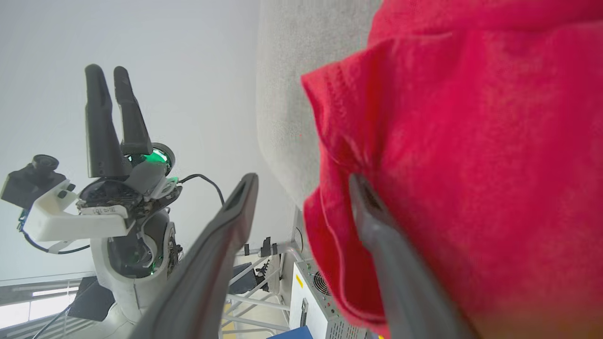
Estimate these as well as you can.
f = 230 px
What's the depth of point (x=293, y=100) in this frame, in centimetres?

25.6 cm

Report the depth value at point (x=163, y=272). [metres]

0.232 m

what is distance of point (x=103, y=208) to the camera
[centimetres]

17.2 cm

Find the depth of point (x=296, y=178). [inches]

10.7 in

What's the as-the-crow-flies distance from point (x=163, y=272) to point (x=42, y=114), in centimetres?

68.0 cm

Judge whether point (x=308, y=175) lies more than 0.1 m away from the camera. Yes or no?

Yes

